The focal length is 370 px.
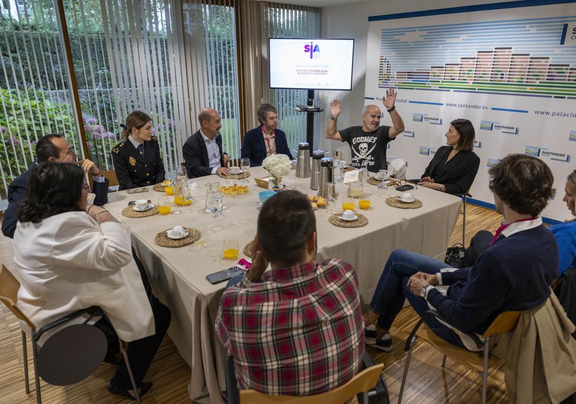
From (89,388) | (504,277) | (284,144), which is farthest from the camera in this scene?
(284,144)

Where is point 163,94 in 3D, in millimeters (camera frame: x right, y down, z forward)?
(-1728, -1482, 5164)

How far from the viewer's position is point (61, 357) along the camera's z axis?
1.67m

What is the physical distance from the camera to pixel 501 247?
4.75ft

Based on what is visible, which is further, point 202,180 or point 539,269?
point 202,180

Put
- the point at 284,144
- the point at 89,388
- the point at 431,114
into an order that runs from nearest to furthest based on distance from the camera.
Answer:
the point at 89,388 < the point at 284,144 < the point at 431,114

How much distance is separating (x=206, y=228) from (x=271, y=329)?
1.28 m

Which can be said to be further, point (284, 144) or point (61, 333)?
point (284, 144)

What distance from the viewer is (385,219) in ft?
7.89

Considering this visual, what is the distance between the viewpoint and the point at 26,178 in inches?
93.4

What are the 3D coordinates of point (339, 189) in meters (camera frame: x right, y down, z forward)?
(0.42, -0.10, 3.01)

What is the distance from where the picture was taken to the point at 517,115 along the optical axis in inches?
172

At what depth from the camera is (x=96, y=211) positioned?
6.35 ft

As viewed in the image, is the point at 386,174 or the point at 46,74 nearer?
the point at 386,174

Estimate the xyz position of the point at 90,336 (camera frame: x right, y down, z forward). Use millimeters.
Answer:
(-894, 606, 1680)

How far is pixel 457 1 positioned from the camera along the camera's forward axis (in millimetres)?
4648

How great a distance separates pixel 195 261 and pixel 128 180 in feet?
5.78

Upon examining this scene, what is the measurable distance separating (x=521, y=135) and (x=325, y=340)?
4.37 meters

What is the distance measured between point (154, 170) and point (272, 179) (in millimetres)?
1235

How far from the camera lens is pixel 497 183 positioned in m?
1.58

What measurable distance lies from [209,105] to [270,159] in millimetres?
3363

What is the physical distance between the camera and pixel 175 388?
2.08 m

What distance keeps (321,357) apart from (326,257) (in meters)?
0.95
